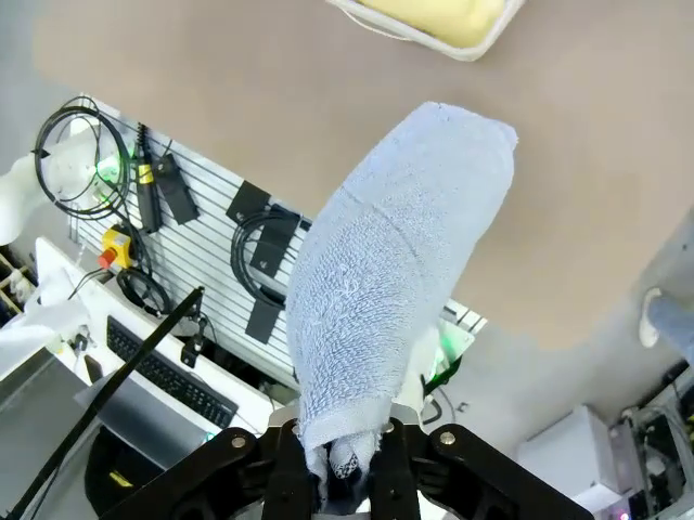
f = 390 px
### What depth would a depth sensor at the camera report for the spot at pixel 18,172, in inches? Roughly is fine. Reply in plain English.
Roughly 21 inches.

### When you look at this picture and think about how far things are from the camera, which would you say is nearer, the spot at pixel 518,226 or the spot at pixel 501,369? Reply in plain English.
The spot at pixel 518,226 sits closer.

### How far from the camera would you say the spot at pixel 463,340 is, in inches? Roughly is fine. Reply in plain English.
Its depth is about 30 inches.

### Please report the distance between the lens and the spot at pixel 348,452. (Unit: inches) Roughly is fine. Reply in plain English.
It's about 4 inches away.

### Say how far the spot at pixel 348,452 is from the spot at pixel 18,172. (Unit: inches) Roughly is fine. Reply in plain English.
32 inches

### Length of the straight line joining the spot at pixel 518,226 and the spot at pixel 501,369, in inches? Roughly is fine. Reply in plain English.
Around 57 inches, point to point.

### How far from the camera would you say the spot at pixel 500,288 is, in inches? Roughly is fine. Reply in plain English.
I'd say 21 inches.

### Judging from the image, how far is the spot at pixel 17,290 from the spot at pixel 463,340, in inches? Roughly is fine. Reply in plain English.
Around 125 inches, point to point.

